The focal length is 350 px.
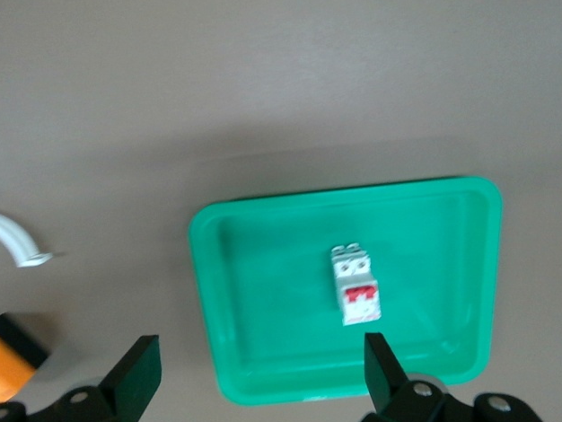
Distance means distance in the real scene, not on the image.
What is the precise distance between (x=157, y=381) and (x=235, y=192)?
254mm

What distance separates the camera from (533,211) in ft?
1.294

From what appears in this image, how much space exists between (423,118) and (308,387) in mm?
347

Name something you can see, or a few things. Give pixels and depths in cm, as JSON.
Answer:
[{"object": "breaker", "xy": [355, 285], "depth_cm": 34.6}]

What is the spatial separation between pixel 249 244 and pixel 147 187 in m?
0.128

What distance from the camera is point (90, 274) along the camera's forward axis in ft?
1.341

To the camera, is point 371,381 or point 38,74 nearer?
point 371,381

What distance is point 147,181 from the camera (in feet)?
1.242

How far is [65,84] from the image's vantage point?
34.9cm

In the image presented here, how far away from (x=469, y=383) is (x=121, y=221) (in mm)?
494

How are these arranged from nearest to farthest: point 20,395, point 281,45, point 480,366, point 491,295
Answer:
point 281,45
point 491,295
point 480,366
point 20,395

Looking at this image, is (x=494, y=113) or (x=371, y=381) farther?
(x=494, y=113)

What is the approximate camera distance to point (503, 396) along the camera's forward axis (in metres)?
0.095

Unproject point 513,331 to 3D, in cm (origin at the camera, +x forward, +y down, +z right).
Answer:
(44.1, 15.6, 30.1)

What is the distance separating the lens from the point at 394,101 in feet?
1.176

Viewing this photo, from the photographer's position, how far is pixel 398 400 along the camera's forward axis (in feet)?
0.326

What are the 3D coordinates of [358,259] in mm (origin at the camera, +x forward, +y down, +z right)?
(364, 50, 81)

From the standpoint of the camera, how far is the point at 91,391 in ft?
0.350
